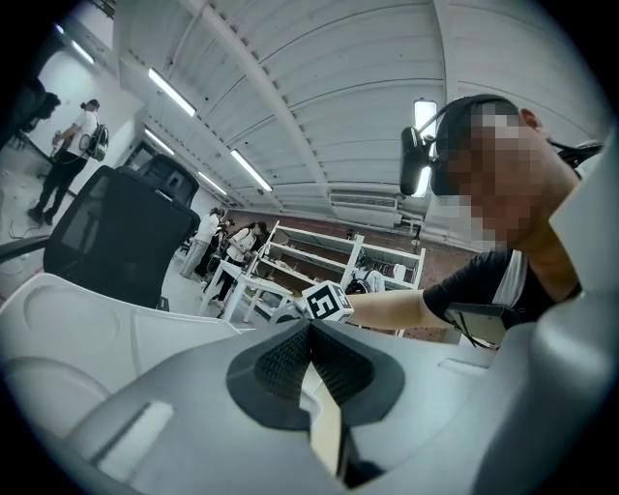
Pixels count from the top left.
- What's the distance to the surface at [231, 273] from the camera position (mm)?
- 1386 mm.
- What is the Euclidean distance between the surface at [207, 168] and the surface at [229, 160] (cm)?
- 176.5 cm.
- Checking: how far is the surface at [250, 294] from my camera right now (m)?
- 3.072 m.
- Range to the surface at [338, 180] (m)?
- 2.621 m.
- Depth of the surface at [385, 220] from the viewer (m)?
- 2.579 m.
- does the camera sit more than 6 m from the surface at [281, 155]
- Nope.
